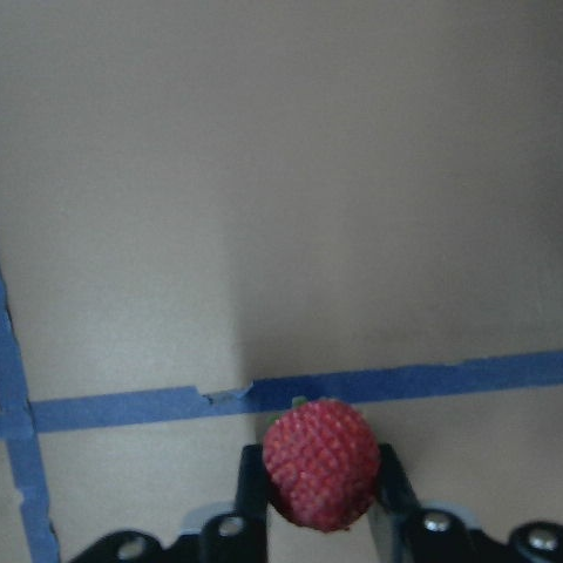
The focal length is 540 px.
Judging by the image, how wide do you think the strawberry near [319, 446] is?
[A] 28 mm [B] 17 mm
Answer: A
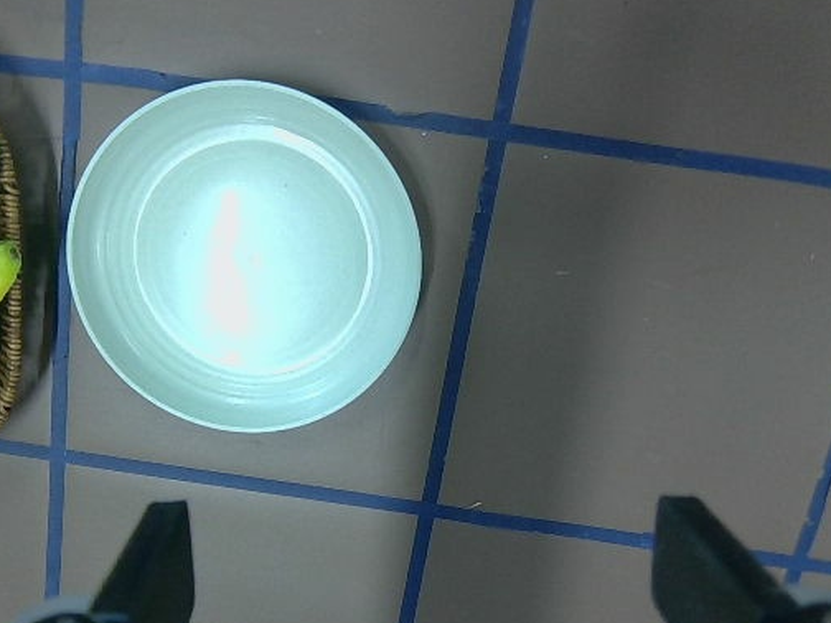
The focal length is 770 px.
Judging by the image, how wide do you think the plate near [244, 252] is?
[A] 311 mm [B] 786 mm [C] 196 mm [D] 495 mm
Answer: C
